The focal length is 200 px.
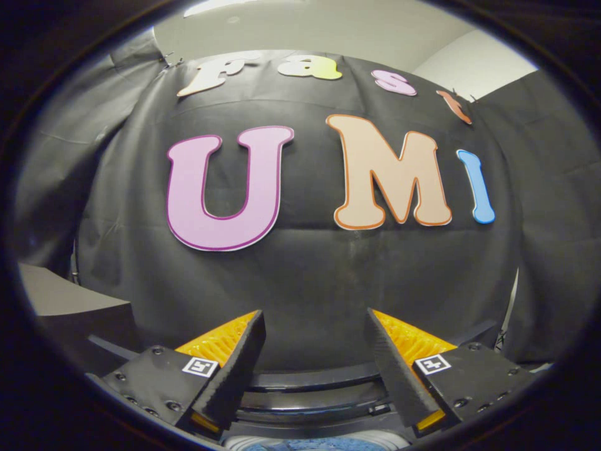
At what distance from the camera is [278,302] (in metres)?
0.38

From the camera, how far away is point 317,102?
0.46m

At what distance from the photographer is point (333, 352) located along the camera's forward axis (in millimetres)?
366

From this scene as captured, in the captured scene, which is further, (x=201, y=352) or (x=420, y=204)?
(x=420, y=204)

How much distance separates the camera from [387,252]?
1.340ft

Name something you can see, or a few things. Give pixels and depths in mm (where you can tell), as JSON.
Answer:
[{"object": "booth wall", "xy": [314, 282], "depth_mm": 387}, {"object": "washing machine", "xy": [314, 401]}]

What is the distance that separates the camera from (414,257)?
41.3cm

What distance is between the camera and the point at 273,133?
0.42 metres

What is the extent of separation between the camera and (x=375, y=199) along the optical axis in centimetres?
41.9

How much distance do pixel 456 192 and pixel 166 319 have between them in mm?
852

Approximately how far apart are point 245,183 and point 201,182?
0.10 meters

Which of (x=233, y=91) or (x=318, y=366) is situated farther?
(x=233, y=91)

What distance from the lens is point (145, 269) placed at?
0.36 metres

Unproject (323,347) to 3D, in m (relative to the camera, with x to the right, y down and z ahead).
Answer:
(0.043, 0.300, 0.367)

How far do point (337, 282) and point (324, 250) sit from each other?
7.9 cm

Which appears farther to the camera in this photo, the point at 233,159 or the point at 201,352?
the point at 233,159

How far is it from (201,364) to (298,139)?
473 millimetres

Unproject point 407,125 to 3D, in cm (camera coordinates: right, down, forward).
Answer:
(31.3, -35.3, 48.8)
